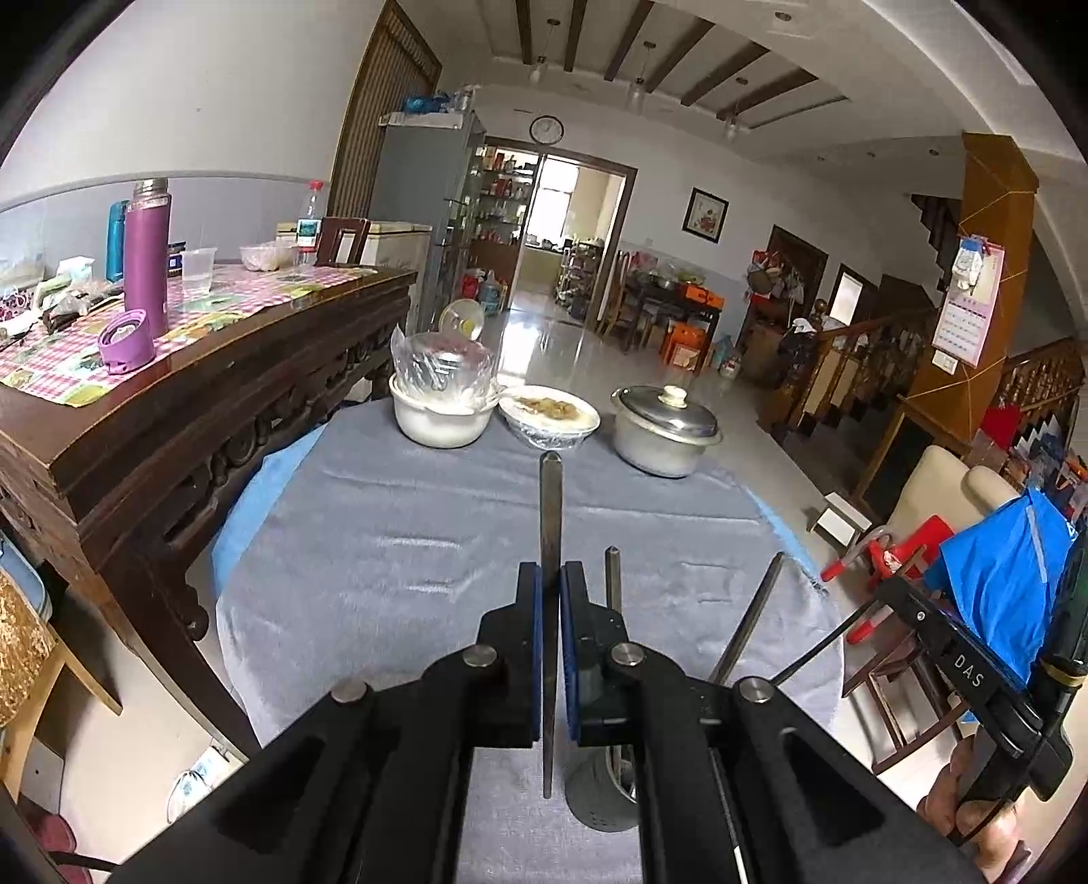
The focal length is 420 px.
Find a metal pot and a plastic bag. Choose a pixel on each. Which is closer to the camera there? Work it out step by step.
Metal pot: pixel (663, 434), depth ~ 66.8 cm
Plastic bag: pixel (443, 369), depth ~ 57.7 cm
Comparison: 57.7 < 66.8
Closer: plastic bag
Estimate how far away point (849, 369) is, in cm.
273.1
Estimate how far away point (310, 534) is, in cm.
42.0
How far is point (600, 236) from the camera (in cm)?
439.8
